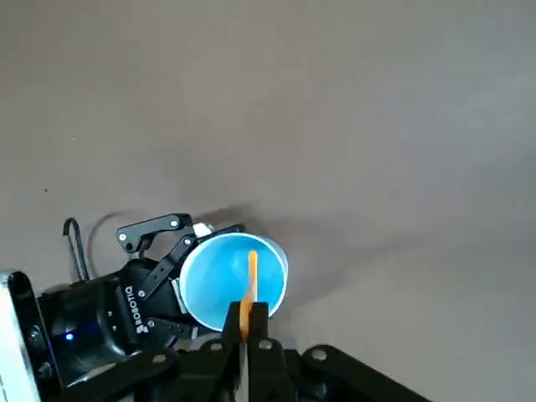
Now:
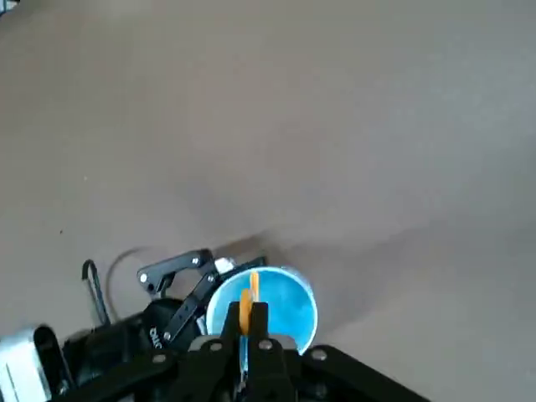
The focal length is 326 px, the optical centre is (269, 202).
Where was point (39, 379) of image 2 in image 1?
[13, 327]
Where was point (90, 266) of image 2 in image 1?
[72, 224]
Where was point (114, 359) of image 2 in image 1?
[88, 312]
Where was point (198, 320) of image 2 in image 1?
[173, 281]
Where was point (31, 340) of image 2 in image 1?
[5, 286]
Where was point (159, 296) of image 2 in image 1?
[137, 257]
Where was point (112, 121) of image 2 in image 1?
[101, 79]
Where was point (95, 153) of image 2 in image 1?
[81, 110]
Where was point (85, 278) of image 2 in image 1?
[65, 234]
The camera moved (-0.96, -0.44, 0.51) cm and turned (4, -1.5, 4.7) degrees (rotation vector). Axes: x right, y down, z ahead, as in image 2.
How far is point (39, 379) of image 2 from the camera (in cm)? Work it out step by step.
Same point in image 1: (13, 327)
Lens distortion: small
Corrected for the turn = (13, 327) rotated by (-4, 1.5, -4.7) degrees = (31, 372)
Shift in x = 31 - 39 = -8 px, too small to triangulate
Depth ~ 19.6 cm
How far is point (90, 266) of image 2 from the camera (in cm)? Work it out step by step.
Same point in image 1: (72, 224)
Lens distortion: small
Corrected for the turn = (72, 224) rotated by (-4, 1.5, -4.7) degrees = (85, 262)
Shift in x = 85 - 90 = -5 px, too small to triangulate
Depth ~ 36.2 cm
